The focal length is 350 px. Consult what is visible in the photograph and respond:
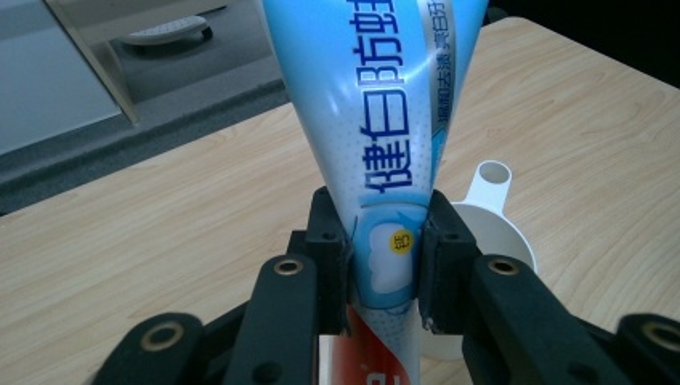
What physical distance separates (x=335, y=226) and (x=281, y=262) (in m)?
0.017

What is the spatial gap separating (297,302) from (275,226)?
0.908 feet

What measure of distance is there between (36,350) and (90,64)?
1.212 metres

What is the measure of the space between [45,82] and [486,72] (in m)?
1.351

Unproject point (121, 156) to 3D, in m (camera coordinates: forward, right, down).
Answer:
(1.264, -0.801, -0.133)

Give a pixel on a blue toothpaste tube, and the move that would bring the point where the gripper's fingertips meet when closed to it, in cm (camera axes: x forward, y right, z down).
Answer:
(377, 153), offset (-3.2, -0.1, -1.7)

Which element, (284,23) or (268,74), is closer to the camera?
(284,23)

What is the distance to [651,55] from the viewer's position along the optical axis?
2.893 ft

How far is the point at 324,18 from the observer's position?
0.076 metres

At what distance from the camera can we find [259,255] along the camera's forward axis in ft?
1.034

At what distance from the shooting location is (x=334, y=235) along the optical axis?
0.081 meters

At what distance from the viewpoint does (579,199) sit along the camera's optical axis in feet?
1.088

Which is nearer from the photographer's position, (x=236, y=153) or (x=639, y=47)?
(x=236, y=153)

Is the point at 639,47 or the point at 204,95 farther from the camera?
the point at 204,95

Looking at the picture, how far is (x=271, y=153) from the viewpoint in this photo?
15.53 inches

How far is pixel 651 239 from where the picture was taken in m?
0.301

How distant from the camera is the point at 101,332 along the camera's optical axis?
0.916ft

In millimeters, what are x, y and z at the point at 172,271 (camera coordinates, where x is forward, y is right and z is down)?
(309, -150, 71)
